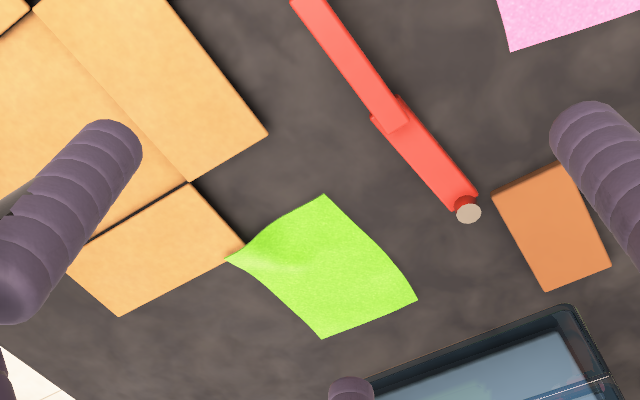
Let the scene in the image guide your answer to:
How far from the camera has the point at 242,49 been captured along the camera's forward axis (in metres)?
0.301

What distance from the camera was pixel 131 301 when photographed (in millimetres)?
400

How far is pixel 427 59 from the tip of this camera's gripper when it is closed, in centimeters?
20.2

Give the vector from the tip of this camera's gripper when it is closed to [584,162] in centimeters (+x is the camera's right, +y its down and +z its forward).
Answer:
(4.1, -1.7, -3.6)

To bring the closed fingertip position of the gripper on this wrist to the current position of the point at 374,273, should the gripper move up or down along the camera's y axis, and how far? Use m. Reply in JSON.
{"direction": "down", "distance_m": 0.045}

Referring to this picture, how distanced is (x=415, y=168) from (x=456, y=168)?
2.6 centimetres

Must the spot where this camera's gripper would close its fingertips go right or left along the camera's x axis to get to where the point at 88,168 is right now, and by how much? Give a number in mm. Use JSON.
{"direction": "left", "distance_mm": 49}

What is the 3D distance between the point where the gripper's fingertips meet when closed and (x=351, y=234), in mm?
241

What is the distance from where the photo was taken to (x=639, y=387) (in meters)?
0.452

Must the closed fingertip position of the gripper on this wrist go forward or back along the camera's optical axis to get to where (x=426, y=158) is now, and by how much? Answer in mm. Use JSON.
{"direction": "forward", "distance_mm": 197}

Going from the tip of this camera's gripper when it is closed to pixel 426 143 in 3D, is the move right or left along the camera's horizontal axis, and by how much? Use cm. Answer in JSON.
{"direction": "right", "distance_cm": 5.9}

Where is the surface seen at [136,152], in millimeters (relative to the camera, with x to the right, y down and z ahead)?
(-39, -10, 111)

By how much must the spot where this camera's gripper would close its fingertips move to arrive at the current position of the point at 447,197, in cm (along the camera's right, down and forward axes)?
(7.7, -1.1, 21.3)

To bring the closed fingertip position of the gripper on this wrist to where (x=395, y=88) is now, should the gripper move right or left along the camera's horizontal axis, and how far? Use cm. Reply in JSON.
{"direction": "right", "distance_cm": 3.9}

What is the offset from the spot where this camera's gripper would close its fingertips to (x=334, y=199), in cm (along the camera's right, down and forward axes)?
(0.4, -1.0, 22.6)

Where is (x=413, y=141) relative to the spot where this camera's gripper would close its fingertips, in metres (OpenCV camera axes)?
(0.051, -0.046, 0.191)

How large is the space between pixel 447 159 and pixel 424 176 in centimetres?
1.8

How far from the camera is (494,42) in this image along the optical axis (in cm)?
29.4

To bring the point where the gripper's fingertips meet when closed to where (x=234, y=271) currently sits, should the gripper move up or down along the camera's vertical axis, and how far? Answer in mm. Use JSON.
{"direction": "down", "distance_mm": 44}

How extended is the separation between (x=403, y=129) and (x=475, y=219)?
0.256ft
